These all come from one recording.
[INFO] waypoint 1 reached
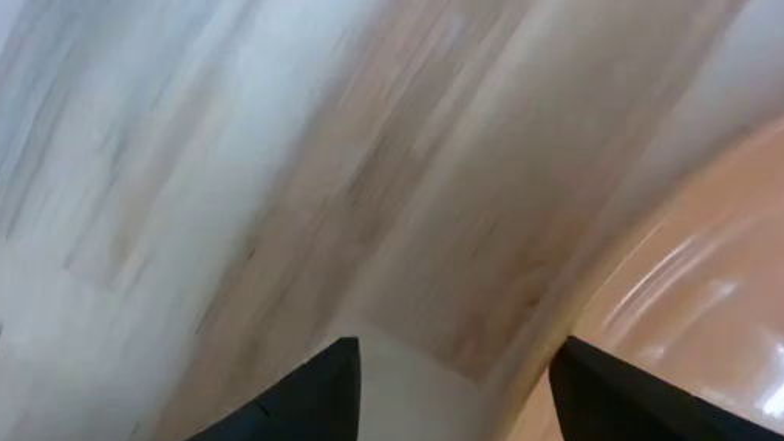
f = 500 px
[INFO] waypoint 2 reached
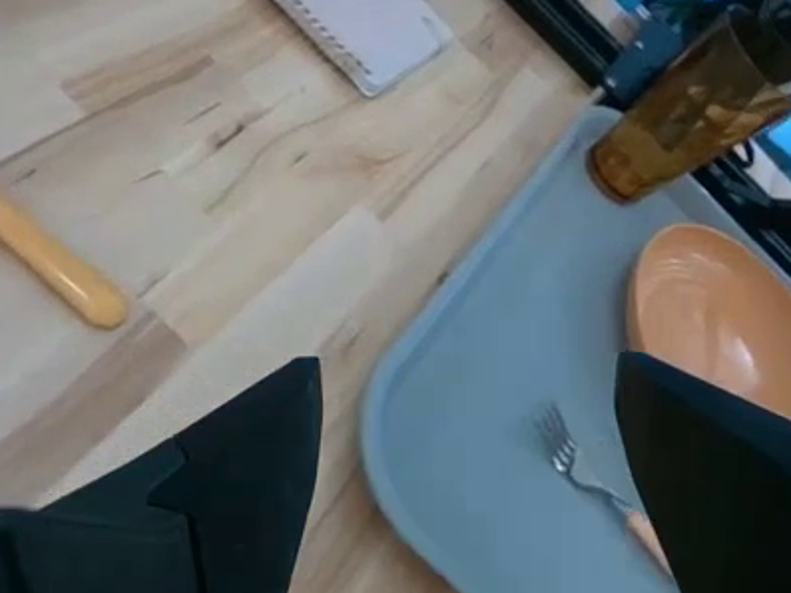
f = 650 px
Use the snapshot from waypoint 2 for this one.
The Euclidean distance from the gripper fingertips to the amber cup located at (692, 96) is 44.8cm.
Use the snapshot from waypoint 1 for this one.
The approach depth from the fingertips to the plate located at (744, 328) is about 2.9cm.
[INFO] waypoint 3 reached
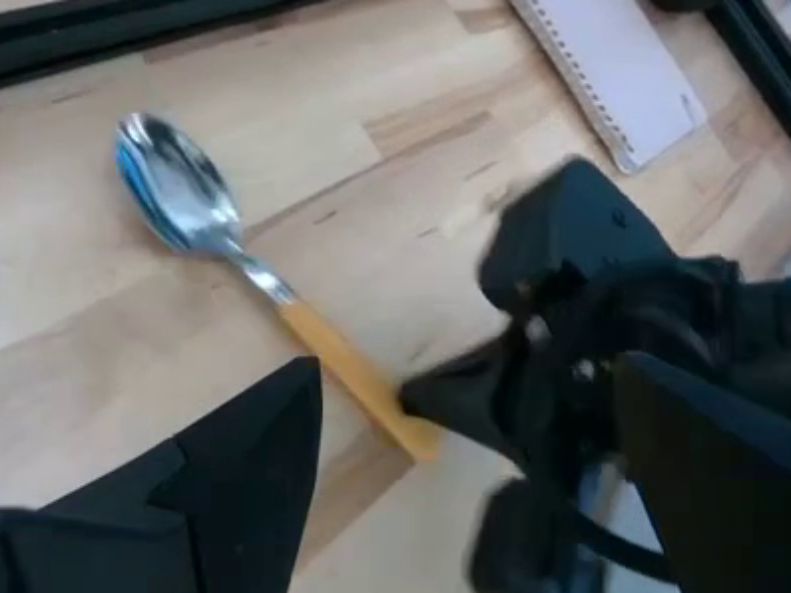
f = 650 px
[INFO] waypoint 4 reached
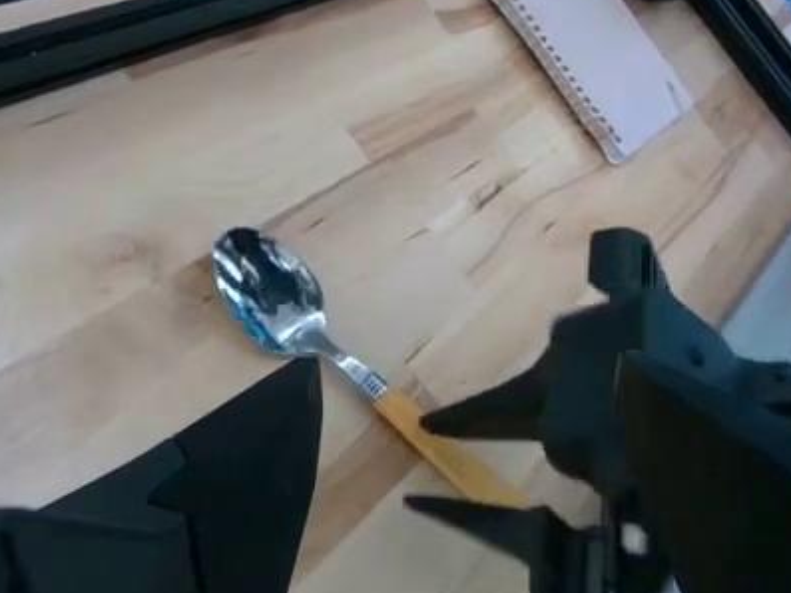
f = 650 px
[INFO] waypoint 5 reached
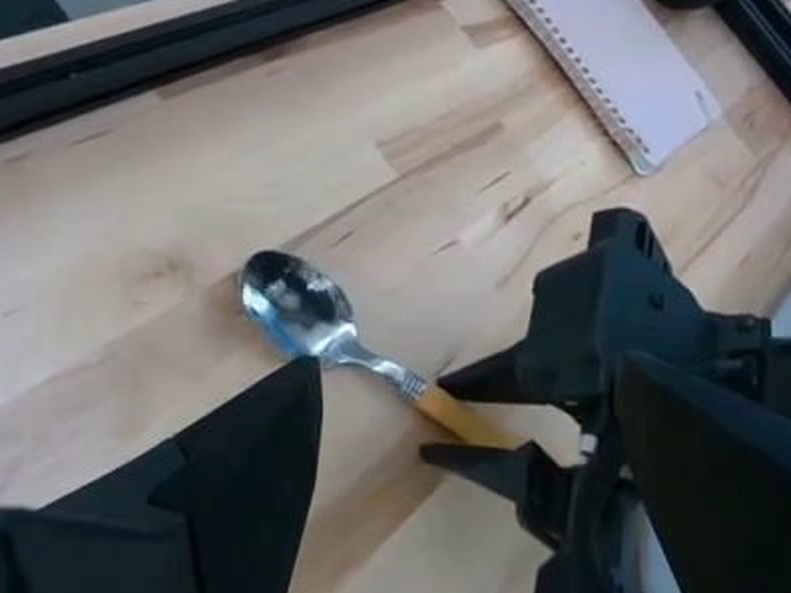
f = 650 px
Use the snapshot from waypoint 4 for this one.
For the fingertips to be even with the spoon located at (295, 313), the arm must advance 17.0cm.
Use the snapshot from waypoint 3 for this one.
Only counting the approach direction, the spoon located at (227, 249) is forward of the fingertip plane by 17.1cm.
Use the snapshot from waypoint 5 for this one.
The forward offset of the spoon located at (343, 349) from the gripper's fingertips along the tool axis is 16.9cm.
